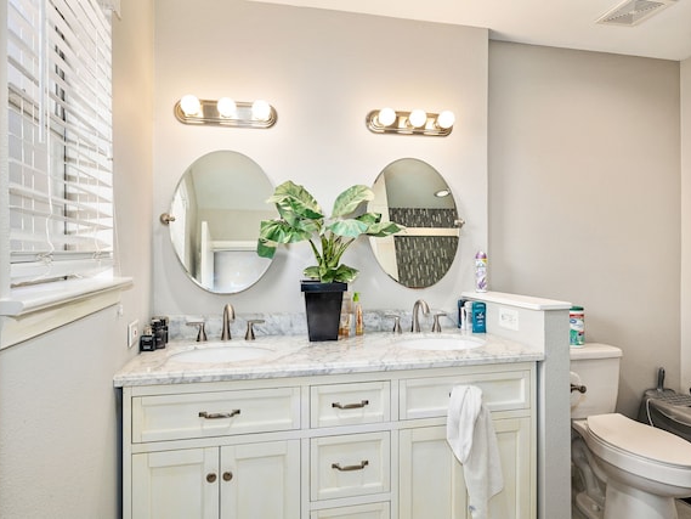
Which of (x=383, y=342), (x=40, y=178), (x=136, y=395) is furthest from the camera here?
(x=383, y=342)

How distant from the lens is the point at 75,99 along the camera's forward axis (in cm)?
107

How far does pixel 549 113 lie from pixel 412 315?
1562 millimetres

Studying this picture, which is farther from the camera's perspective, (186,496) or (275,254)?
(275,254)

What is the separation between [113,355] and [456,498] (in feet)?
4.68

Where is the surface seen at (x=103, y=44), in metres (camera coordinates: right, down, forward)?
(-0.78, -0.69, 1.31)

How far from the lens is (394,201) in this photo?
230cm

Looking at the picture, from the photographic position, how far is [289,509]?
1523 millimetres

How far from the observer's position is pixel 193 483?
1.45 m

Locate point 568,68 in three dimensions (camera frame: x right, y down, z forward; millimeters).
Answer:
(1418, -1211, 2650)

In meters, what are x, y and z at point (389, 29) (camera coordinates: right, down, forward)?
(0.24, -1.27, 2.29)

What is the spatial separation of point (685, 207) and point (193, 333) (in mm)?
3192

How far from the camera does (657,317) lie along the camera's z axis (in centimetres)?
277

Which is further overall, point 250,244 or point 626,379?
point 626,379

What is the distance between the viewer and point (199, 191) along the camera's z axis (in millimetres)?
2064

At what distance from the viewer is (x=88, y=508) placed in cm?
112

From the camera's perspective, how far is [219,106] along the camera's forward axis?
2.02 metres

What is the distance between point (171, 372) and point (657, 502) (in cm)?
212

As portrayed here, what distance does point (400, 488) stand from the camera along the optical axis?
1625 millimetres

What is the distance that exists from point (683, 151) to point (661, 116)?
28cm

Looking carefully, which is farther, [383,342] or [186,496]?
[383,342]

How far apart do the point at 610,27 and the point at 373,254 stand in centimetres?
189

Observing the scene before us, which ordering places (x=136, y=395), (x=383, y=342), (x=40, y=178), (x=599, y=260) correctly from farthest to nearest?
(x=599, y=260)
(x=383, y=342)
(x=136, y=395)
(x=40, y=178)
